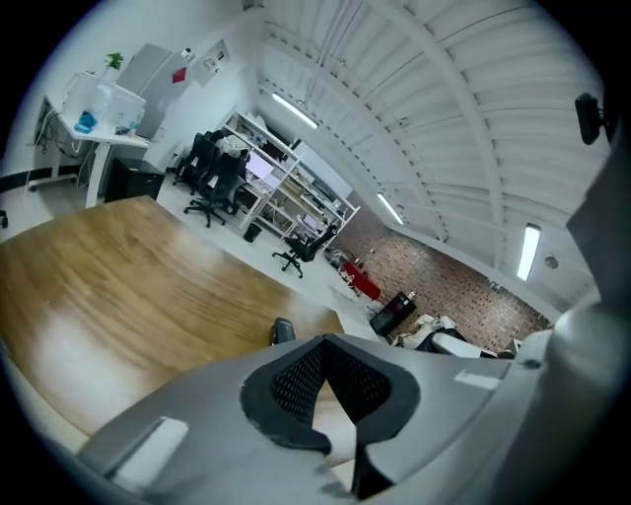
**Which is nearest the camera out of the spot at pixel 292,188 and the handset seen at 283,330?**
handset seen at 283,330

